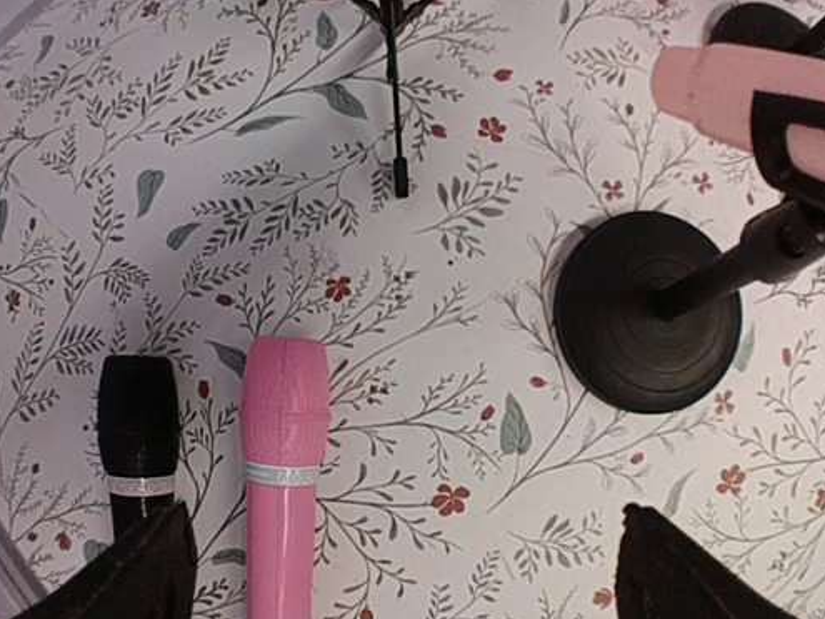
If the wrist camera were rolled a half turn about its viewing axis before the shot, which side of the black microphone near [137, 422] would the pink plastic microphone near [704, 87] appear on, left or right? left
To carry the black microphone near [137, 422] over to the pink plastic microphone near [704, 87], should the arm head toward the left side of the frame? no
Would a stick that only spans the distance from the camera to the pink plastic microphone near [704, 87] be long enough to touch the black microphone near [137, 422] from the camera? no
